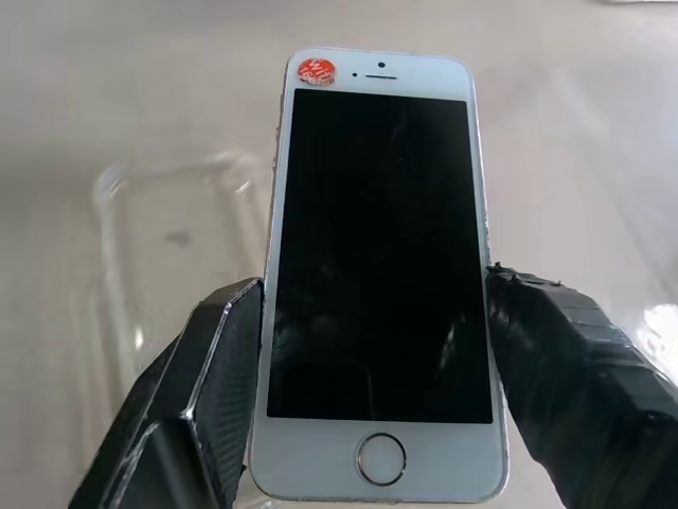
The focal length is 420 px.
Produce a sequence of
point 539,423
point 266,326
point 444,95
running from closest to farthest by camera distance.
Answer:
point 539,423 < point 266,326 < point 444,95

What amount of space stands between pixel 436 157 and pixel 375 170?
0.058 feet

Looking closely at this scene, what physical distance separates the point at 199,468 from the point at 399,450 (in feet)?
0.14

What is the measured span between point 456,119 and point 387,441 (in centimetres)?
8.7

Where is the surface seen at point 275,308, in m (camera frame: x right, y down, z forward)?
(-0.013, 0.012, 0.096)

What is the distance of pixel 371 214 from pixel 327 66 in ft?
0.16

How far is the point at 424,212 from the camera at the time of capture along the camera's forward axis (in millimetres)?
106

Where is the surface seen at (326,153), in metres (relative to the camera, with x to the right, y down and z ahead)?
(-0.002, -0.027, 0.112)

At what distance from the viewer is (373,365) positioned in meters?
0.09

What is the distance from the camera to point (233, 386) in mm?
73

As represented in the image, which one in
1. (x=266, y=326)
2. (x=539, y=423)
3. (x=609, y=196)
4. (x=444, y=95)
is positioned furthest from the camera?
(x=609, y=196)

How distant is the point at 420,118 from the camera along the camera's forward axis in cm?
11.8

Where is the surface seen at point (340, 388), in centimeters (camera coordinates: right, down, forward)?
(0.1, 2.9, 9.1)

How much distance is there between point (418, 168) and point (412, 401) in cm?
5.9

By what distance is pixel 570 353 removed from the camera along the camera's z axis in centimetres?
6.5

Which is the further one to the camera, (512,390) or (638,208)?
(638,208)

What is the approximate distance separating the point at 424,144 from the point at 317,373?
0.07 m

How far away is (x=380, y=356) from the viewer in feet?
0.31

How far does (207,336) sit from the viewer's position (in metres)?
0.07

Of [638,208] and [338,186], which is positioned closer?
[338,186]

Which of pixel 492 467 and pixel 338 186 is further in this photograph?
pixel 338 186

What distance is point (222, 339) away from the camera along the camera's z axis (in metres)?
0.07

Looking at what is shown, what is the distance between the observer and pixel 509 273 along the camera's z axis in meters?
0.09
